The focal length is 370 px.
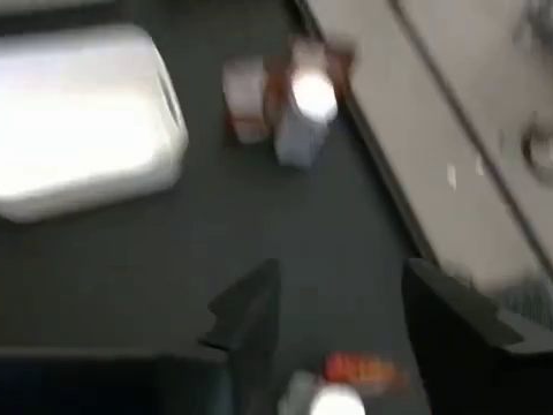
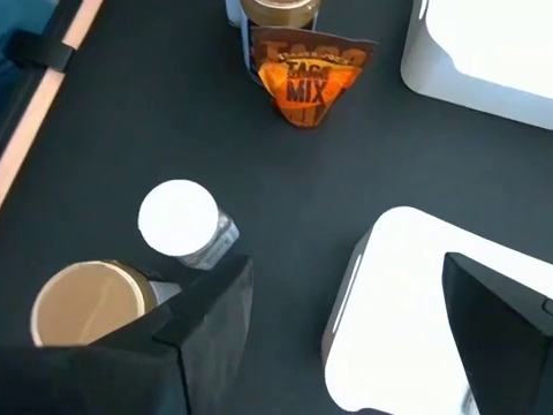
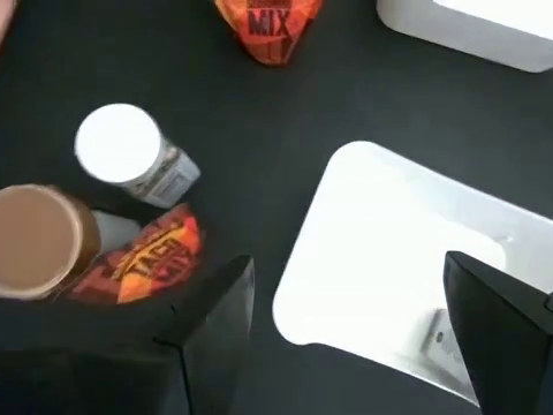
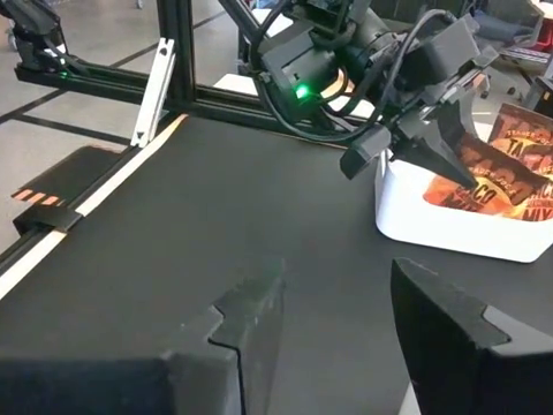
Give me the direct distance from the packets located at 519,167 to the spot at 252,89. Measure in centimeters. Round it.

roughly 45 centimeters

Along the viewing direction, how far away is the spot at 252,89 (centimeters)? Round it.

Approximately 65 centimeters.

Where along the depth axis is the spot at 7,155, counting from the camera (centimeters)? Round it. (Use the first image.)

It's about 38 centimeters away.

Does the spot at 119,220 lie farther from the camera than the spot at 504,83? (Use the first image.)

no

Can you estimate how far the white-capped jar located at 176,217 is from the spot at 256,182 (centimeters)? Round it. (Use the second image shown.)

roughly 13 centimeters

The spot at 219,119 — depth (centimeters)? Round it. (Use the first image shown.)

About 45 centimeters from the camera.

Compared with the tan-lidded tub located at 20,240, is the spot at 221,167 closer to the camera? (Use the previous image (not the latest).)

no

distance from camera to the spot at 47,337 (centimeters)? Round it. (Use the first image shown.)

34 centimeters.

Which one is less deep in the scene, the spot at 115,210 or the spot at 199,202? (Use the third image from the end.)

The spot at 199,202 sits closer.

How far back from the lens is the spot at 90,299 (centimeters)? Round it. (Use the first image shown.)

Its depth is about 36 centimeters.

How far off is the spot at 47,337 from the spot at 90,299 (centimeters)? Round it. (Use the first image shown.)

Roughly 4 centimeters.

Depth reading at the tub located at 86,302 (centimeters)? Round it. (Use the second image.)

Around 20 centimeters.

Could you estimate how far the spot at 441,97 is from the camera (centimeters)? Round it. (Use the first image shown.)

That's 146 centimeters.

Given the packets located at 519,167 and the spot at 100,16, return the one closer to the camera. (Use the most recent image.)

It's the packets located at 519,167.

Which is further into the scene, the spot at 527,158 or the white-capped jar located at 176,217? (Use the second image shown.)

I'd go with the spot at 527,158.

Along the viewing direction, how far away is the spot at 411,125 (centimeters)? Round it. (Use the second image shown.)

Around 35 centimeters.

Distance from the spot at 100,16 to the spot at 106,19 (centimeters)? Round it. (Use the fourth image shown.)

Estimated: 7 centimeters.

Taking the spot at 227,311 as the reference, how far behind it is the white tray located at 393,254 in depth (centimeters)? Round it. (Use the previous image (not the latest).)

22 centimeters, approximately.

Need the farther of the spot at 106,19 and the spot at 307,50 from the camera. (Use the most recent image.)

The spot at 106,19, it's more distant.

